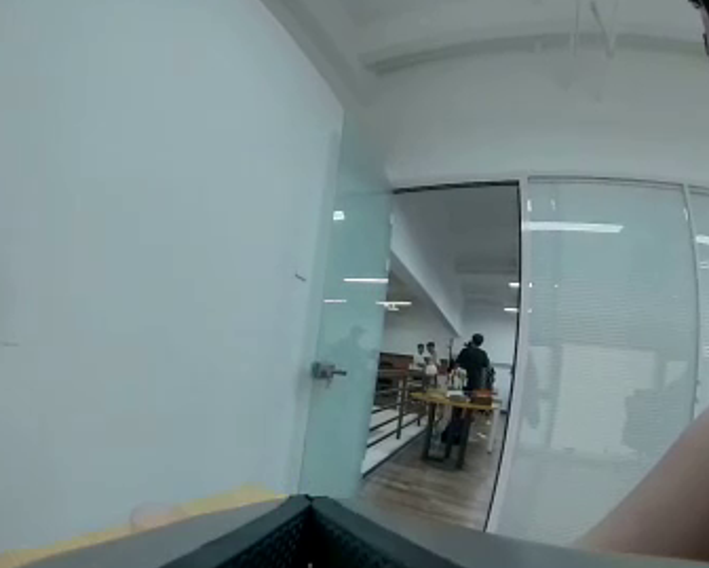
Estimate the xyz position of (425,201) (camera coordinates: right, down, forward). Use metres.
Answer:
(0.583, -0.682, 2.653)

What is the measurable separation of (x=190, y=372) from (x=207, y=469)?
0.357m

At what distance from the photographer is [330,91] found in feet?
5.457

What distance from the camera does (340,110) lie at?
177.8cm

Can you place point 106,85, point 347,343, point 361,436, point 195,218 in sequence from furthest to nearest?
point 361,436, point 347,343, point 195,218, point 106,85

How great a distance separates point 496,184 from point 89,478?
2523 millimetres

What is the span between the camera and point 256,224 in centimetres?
114.5

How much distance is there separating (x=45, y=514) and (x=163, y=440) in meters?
0.378

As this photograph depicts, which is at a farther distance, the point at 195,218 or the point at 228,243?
the point at 228,243

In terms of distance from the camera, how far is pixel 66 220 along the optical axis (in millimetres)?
549

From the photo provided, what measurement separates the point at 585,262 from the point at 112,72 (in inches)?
91.21

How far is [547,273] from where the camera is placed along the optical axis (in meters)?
1.839

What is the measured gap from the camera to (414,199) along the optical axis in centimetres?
260.3

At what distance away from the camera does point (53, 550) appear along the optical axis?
229 mm

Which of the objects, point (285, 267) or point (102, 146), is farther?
point (285, 267)

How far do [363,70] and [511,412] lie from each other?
2.691m

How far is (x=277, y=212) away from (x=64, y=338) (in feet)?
2.932

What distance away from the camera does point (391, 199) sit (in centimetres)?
232.1

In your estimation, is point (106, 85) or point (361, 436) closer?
point (106, 85)

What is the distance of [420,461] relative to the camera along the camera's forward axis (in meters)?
3.243

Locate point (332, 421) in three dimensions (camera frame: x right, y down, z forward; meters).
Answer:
(-0.104, 0.703, 1.529)

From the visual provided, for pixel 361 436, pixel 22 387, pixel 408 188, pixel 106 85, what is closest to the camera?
pixel 22 387

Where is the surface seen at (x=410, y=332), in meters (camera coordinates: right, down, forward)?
(0.661, 0.556, 3.699)
